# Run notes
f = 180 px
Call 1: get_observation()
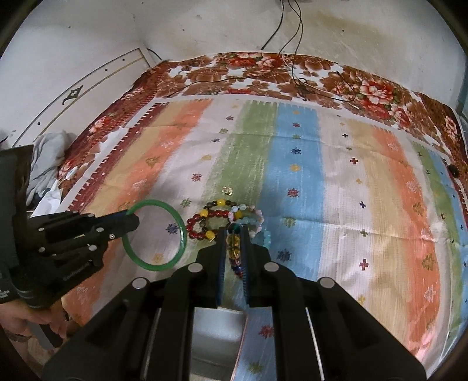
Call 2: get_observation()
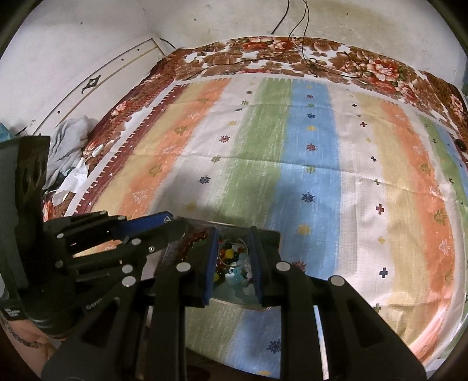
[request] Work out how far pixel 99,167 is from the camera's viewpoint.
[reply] 43.7 cm
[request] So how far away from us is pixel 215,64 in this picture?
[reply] 69.5 cm
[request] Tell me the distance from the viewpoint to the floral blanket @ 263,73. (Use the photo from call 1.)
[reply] 66.5 cm
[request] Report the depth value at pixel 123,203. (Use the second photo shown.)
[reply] 34.2 cm
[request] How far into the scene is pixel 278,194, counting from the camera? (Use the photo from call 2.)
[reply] 29.6 cm
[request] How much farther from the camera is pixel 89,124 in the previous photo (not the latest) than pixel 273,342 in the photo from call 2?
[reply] 46.6 cm
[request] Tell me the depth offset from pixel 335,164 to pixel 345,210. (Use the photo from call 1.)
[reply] -6.4 cm
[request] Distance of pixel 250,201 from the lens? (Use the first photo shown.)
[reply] 31.4 cm
